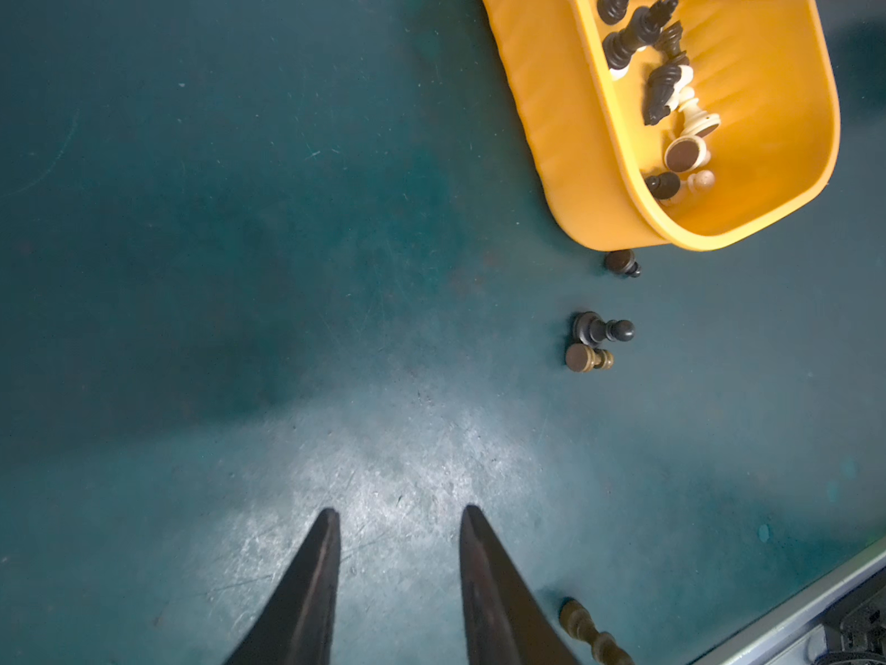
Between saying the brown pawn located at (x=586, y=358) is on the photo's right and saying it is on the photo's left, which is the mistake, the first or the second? the second
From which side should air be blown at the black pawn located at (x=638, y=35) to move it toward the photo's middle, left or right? right
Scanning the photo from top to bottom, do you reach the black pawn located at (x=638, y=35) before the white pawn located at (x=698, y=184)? yes
